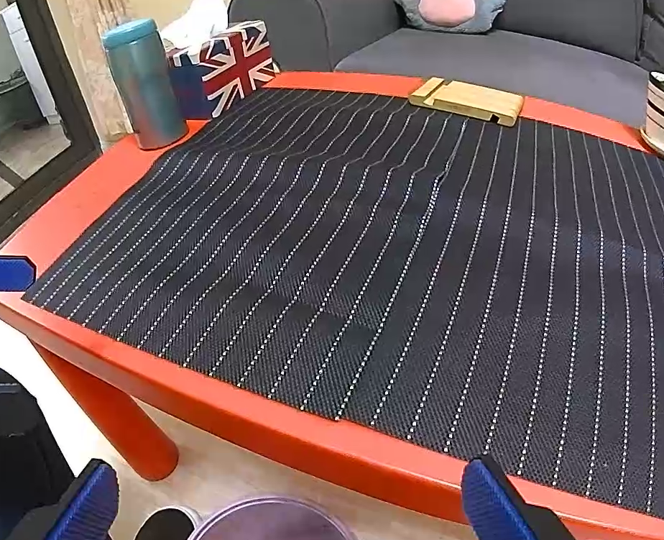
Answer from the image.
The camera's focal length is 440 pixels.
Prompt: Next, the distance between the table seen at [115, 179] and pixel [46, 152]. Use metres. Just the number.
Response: 1.799

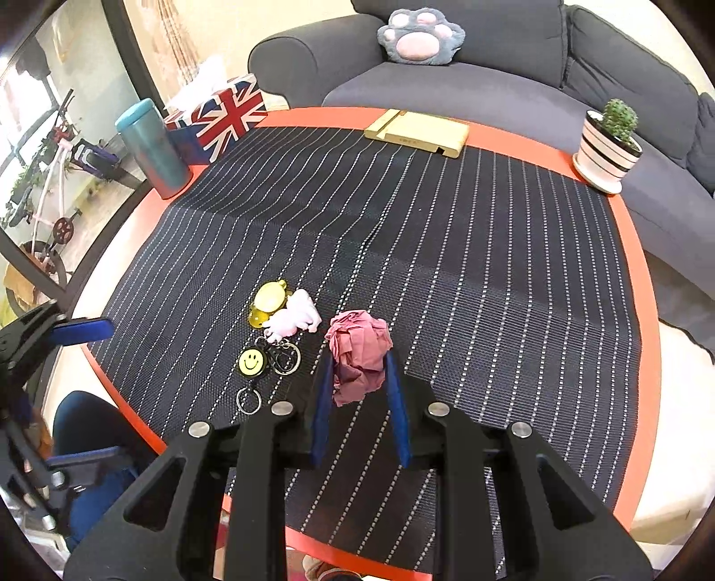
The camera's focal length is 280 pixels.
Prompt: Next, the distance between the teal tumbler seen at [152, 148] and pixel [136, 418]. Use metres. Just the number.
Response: 0.338

